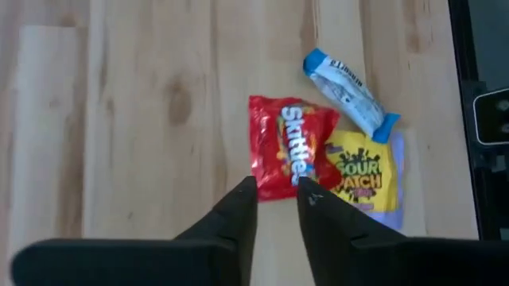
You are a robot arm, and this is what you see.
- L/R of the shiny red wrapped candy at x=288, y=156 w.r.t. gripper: right
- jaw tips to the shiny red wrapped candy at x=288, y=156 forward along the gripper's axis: 8 centimeters
